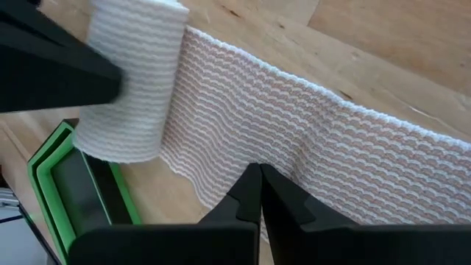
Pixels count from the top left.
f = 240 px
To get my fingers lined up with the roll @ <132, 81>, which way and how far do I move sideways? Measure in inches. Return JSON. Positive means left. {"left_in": 2.1}
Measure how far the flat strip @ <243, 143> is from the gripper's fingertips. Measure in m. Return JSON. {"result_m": 0.024}
